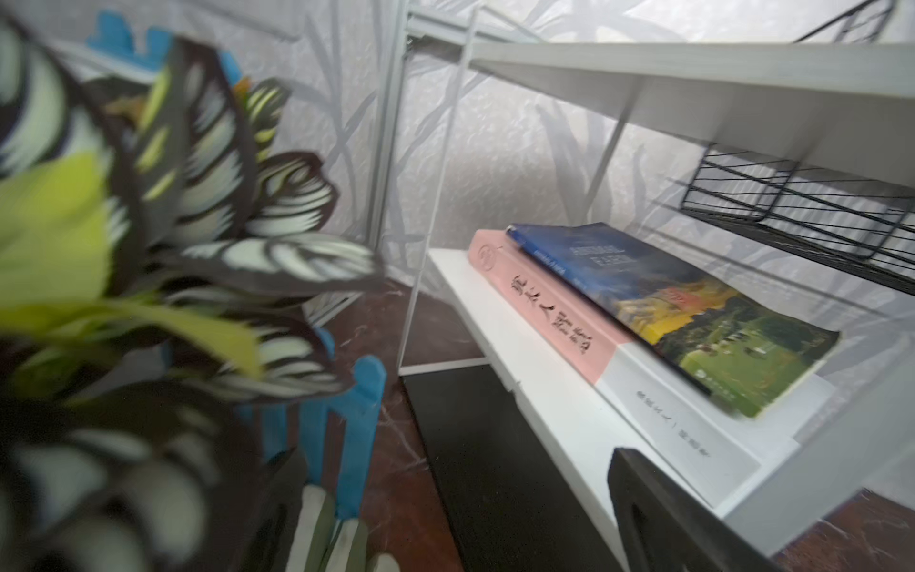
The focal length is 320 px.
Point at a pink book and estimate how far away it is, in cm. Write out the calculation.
Location: (554, 308)
Edges: (526, 319), (559, 280)
Size in the image = √((559 - 526)² + (319 - 280)²) = 51 px
Real size ≈ 4.0 cm
Depth = focal length × real size / size in the image = 320 × 4.0 / 51 = 25.1 cm
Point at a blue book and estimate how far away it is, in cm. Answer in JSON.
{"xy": [748, 350], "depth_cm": 19.9}
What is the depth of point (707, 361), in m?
0.18
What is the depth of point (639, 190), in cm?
47.4
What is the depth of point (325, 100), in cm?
39.8
